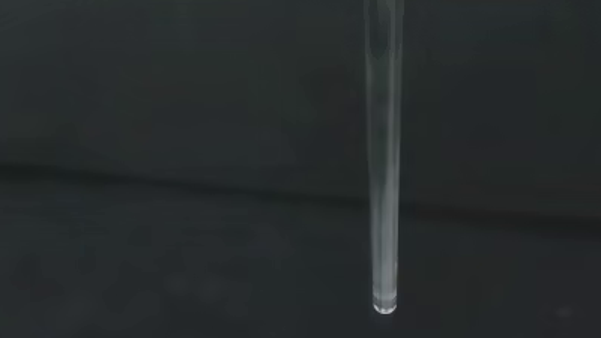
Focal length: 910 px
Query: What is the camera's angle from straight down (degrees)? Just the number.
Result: 49
